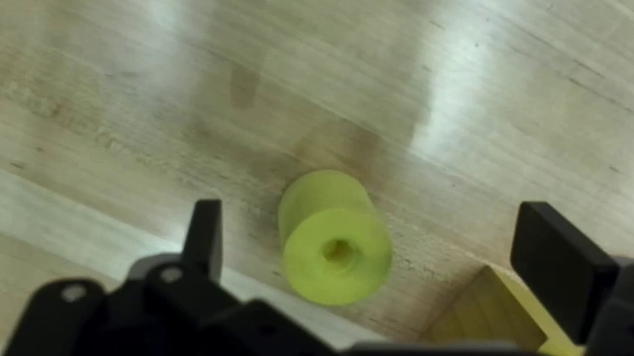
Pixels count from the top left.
Looking through the camera, the surface at (277, 101) is about 200 millimeters away.
The straight-line distance between the surface at (277, 101) and the surface at (234, 83) is 17 millimeters.
In this image, the depth of the surface at (554, 15) is roughly 200 millimeters.
The vector from the surface at (5, 104) to the surface at (554, 15) has a length of 204 millimeters.
Between the surface at (572, 299) and the surface at (5, 104), the one more in the foreground is the surface at (572, 299).
